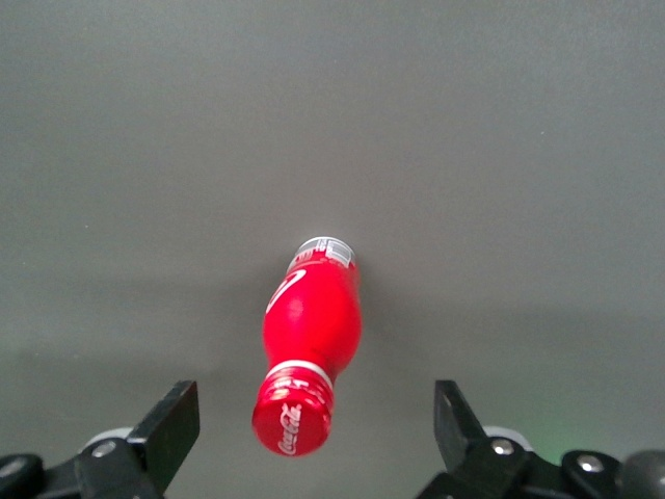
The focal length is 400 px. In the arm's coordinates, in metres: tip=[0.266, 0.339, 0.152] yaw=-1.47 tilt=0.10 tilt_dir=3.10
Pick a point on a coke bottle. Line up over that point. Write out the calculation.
Coke bottle: at (313, 312)
Where the gripper would land: (312, 387)
Error right in the image: about -0.003 m
Error up in the image: about 0.011 m
Image right, in the arm's axes = (cos(yaw), sin(yaw)) = (cos(-1.47), sin(-1.47)) = (0.101, -0.995)
Image up, in the arm's axes = (-sin(yaw), cos(yaw)) = (0.995, 0.101)
Move = error right * image right + error up * image up = -0.003 * (0.101, -0.995) + 0.011 * (0.995, 0.101) = (0.011, 0.004) m
New position = tip + move = (0.266, 0.339) + (0.011, 0.004) = (0.277, 0.343) m
Distance to move = sqrt(0.011^2 + 0.004^2) = 0.012 m
Lined up before moving (within 0.02 m)? 0.012 < 0.02, so yes
